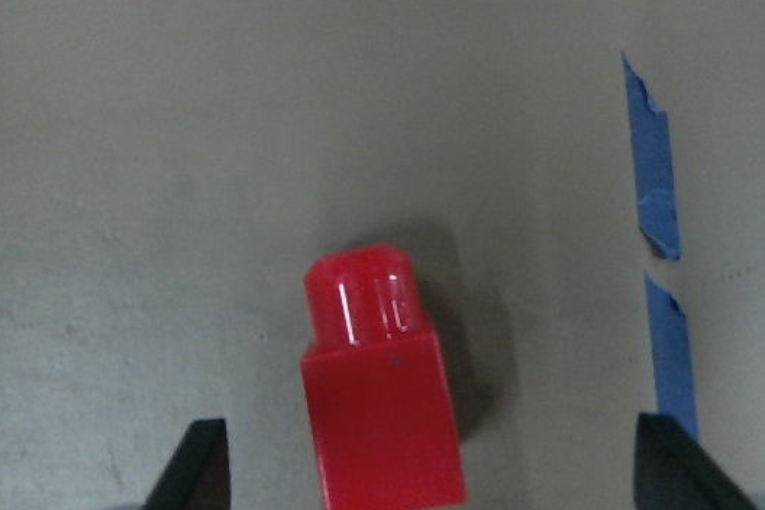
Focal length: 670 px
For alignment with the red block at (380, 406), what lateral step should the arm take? 1.1 cm to the left
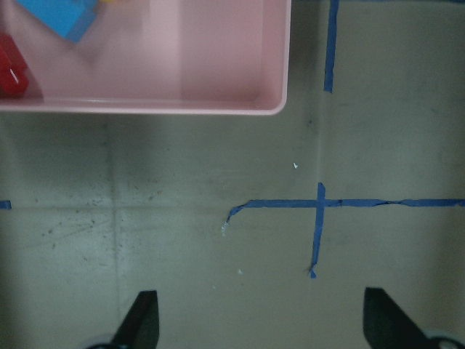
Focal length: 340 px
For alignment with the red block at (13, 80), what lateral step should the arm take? 24.2 cm to the left
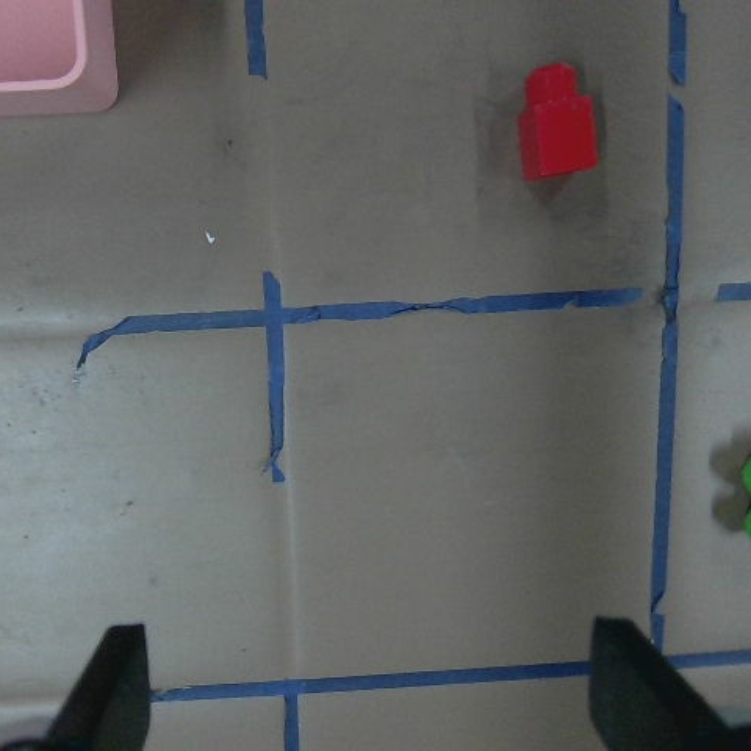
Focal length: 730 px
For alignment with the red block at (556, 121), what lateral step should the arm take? 11.6 cm to the right
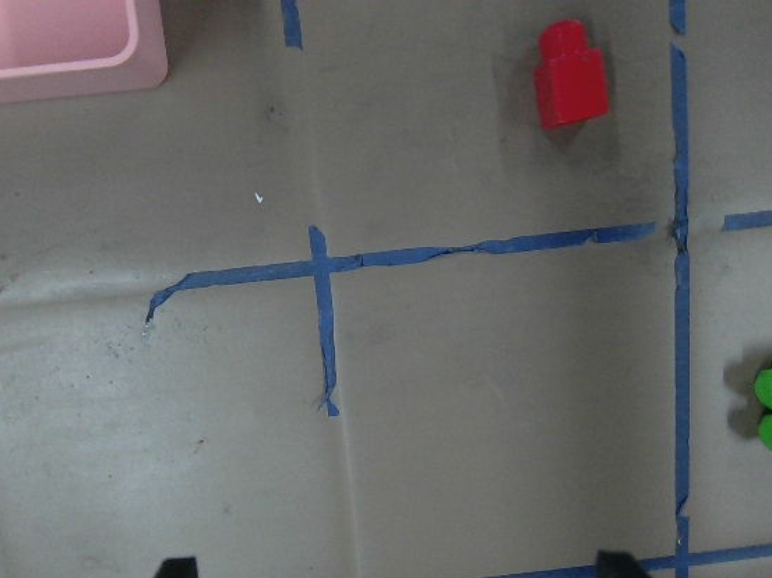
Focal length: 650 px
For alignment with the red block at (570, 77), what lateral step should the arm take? 11.7 cm to the right
